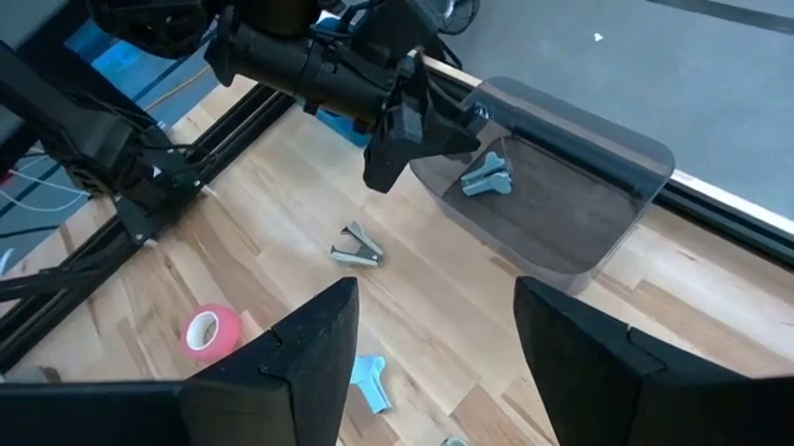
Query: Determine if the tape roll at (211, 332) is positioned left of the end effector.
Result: Yes
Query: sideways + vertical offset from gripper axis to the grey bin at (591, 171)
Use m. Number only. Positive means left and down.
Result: (-0.179, 0.038)
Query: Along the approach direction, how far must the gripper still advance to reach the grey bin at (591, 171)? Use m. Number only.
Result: 0.310
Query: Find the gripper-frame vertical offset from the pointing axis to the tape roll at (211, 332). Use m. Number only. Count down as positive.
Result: 0.223
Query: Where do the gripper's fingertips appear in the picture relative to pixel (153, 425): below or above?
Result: Above
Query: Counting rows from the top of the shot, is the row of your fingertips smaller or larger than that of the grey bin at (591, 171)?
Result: Larger
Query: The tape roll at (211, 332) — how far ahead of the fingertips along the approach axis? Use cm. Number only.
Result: 29.4
